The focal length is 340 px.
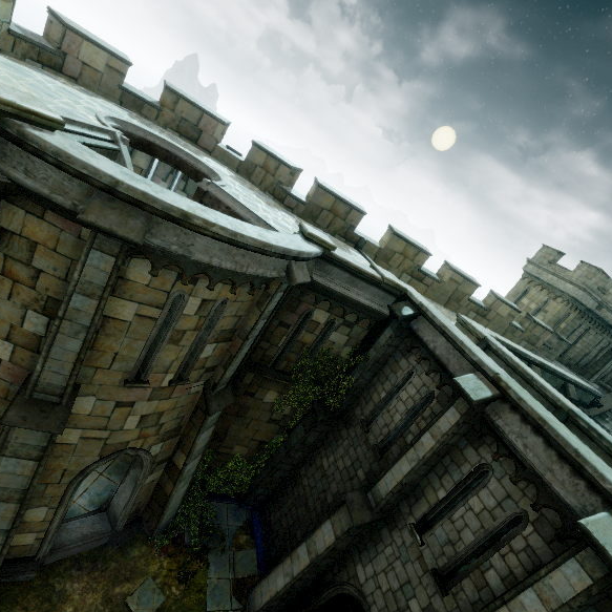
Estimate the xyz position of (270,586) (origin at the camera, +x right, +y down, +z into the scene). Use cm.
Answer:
(-108, 838, 1040)

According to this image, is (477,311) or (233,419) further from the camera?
(477,311)

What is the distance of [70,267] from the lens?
577cm

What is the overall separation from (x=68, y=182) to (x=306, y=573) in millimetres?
11187

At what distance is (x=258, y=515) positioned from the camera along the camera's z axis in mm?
13249

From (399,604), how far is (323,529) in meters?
2.43

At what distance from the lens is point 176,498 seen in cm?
1076

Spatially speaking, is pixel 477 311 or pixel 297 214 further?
pixel 477 311

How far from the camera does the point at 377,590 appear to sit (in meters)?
8.61

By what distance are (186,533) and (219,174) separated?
11.9m

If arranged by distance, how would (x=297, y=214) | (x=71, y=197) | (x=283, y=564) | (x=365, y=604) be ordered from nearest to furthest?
(x=71, y=197) < (x=365, y=604) < (x=283, y=564) < (x=297, y=214)

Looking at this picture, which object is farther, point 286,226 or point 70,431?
point 286,226

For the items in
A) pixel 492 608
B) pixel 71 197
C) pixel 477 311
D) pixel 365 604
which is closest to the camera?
pixel 71 197

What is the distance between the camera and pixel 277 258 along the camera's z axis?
7335mm

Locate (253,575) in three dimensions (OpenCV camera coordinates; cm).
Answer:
(-173, 883, 1136)

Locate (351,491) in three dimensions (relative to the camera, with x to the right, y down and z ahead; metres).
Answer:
(1.25, 5.13, 9.54)

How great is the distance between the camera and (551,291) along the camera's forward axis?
21639 millimetres

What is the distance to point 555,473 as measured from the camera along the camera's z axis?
6336 mm

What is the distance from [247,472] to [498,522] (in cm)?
871

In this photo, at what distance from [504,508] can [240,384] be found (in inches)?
304

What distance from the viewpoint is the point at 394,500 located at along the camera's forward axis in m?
8.90

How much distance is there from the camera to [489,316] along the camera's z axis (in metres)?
18.0

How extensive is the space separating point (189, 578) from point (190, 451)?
4.29 meters
